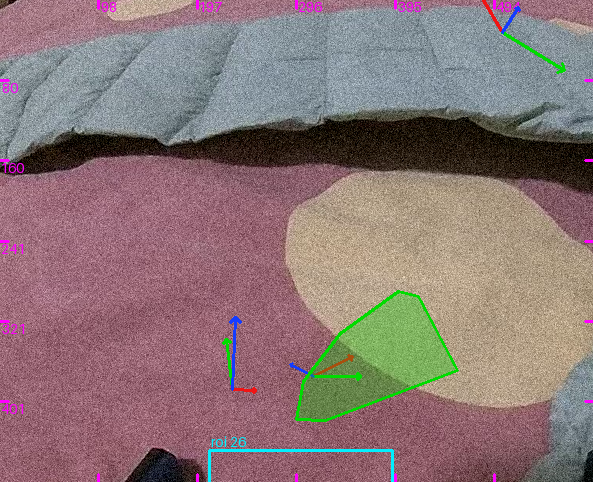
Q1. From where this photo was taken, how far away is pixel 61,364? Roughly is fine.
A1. 13 centimeters

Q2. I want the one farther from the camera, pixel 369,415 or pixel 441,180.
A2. pixel 441,180

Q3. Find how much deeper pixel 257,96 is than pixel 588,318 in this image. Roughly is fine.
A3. 7 centimeters

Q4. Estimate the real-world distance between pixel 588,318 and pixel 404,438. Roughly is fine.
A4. 7 centimeters

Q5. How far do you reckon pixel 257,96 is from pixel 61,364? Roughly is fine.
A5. 12 centimeters

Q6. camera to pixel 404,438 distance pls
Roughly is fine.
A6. 10 centimeters

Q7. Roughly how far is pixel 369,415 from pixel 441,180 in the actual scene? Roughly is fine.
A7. 9 centimeters

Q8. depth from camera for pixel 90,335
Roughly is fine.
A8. 13 centimeters

